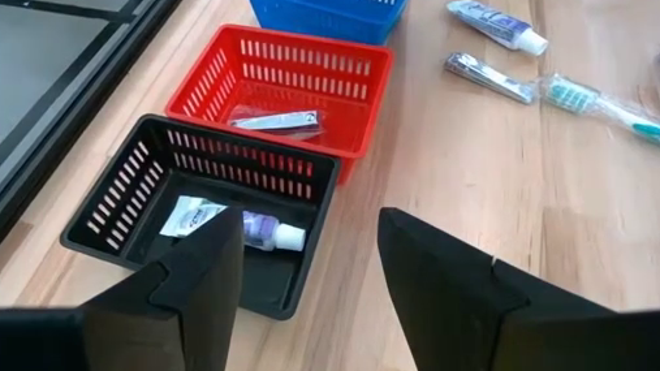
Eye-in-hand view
Which should be considered farther from the gripper's fingertips, the red basket at pixel x=274, y=72 or the white tube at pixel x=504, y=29?
white tube
Which one, the blue basket at pixel x=343, y=0 or the black basket at pixel x=177, y=159, is closer to the gripper's fingertips?
black basket
